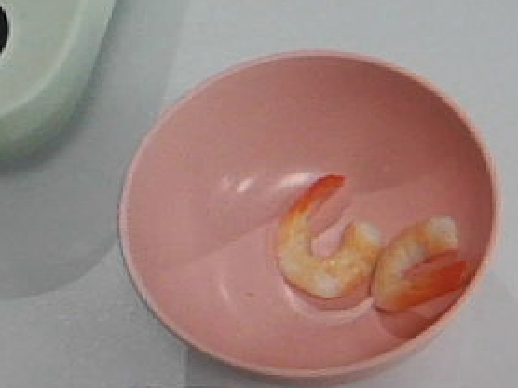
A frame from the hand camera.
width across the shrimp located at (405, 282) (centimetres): 4
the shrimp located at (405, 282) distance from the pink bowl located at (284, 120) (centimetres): 8
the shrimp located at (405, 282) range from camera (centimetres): 36
